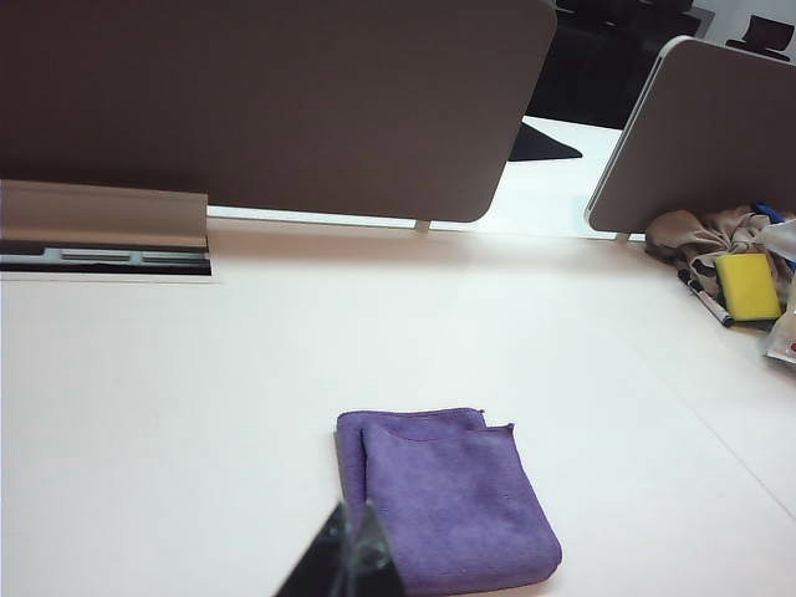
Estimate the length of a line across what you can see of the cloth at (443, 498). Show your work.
Physical size ≈ 15.5 cm
Endpoints: (349, 511), (531, 486)
Apparent size = √((531 − 349)² + (511 − 486)²) = 184 px
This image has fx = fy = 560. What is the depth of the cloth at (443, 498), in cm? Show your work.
Distance from the camera = focal length × physical size ÷ apparent size = 560 × 15.5 ÷ 184 = 47.2 cm
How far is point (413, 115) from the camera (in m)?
0.732
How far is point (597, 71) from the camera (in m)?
2.410
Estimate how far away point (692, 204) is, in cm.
100.6
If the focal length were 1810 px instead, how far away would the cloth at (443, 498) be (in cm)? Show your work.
Distance from the camera = focal length × physical size ÷ apparent size = 1810 × 15.5 ÷ 184 = 152.5 cm
